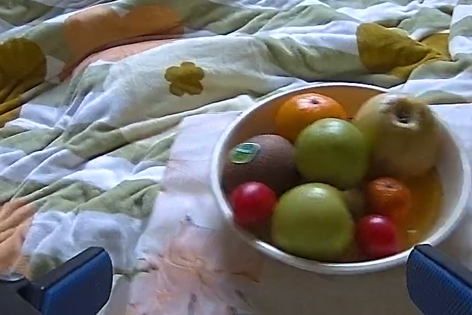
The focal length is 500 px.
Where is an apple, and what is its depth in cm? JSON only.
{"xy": [311, 216], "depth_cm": 30.6}
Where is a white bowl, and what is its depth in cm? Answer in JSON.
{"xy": [455, 171], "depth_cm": 35.3}
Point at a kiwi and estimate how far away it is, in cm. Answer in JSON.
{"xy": [263, 159], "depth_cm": 34.8}
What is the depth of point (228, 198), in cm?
35.1
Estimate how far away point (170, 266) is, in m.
0.340
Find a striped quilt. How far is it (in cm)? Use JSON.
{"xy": [12, 141], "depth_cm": 77.0}
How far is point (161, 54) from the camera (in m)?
0.826
